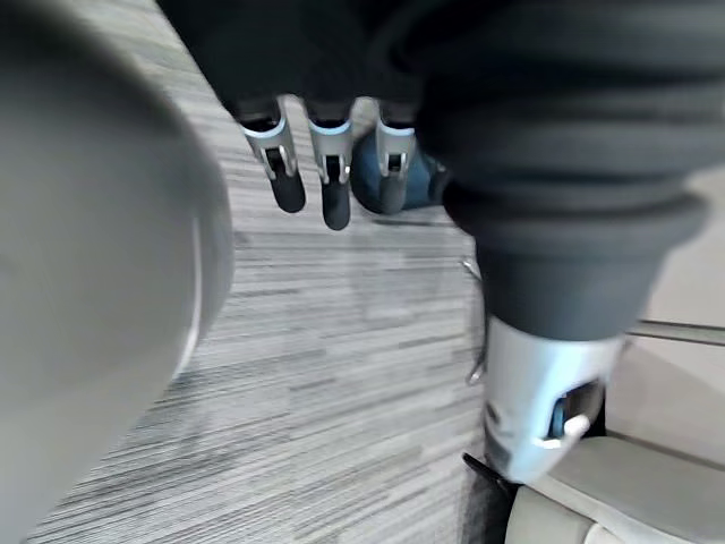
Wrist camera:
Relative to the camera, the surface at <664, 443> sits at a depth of 1.00 meters.
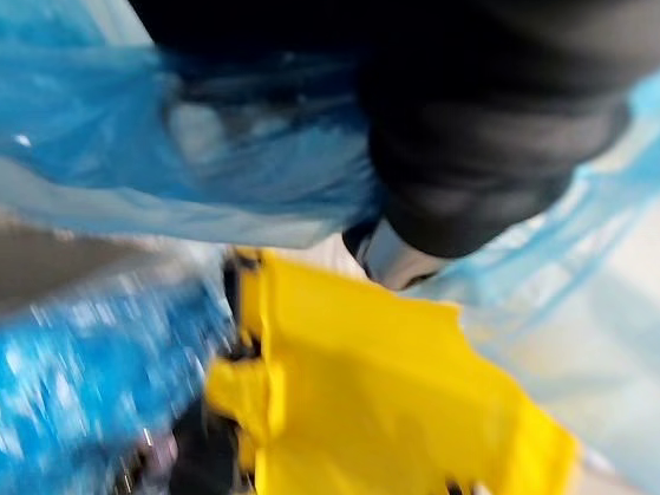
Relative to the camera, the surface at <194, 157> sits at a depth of 0.12 meters.
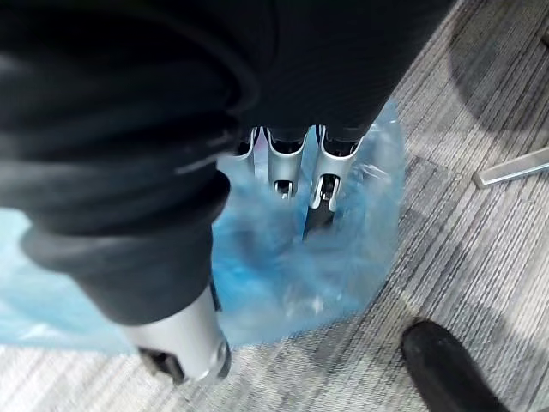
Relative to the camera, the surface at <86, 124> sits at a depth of 0.04 meters.
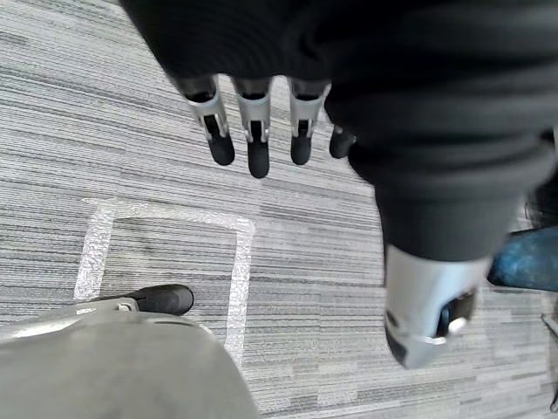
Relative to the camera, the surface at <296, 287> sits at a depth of 0.62 meters.
